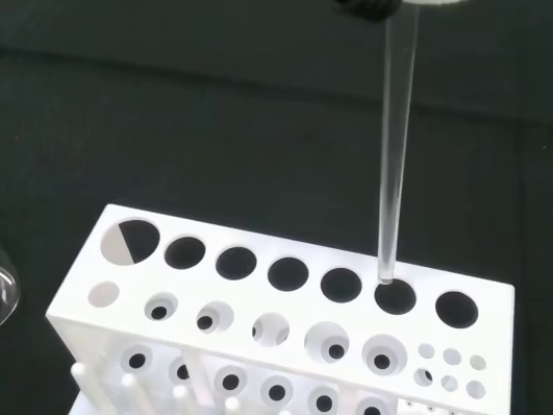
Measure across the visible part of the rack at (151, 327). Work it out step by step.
True span: about 23.5 cm
Edges: (48, 309), (513, 309)
Apparent span = 513 - 48 = 465 px
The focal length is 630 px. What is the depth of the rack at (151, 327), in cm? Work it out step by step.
Depth = focal length * true span / apparent span = 630 * 23.5 / 465 = 31.8 cm
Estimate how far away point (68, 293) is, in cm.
32.9
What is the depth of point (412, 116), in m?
0.534
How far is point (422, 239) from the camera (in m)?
0.455
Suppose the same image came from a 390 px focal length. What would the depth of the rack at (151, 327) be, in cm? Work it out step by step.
Depth = focal length * true span / apparent span = 390 * 23.5 / 465 = 19.7 cm
